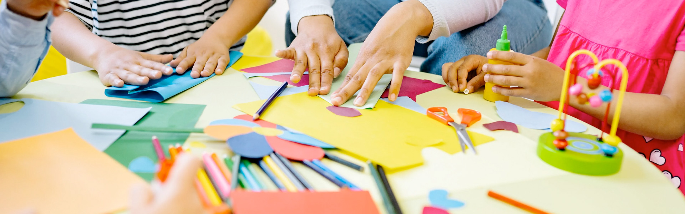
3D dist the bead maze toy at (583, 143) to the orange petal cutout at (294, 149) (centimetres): 29.5
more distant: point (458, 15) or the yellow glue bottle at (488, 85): point (458, 15)
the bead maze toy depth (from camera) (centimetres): 50.3
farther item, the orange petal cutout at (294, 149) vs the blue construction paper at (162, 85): blue construction paper
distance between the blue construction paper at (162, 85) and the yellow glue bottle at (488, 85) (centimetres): 45.9
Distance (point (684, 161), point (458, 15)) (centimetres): 40.1
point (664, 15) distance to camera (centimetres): 70.3
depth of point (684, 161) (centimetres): 69.8
